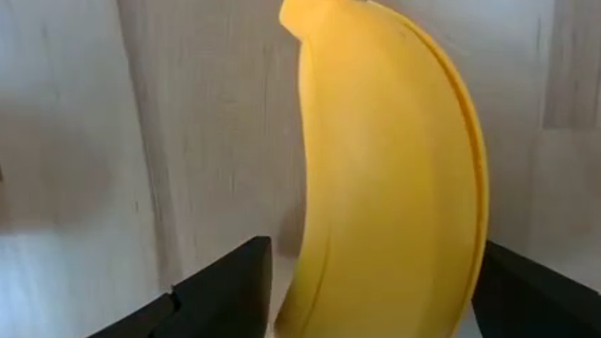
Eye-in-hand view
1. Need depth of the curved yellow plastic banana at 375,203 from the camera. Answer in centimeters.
7.7 cm
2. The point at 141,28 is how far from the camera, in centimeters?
10.0 cm
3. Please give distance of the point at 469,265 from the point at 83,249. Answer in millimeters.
95 mm
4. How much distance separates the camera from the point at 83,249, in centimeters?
11.8 cm
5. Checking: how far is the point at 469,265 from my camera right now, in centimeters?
7.9 cm
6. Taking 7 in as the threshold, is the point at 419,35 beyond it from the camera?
no
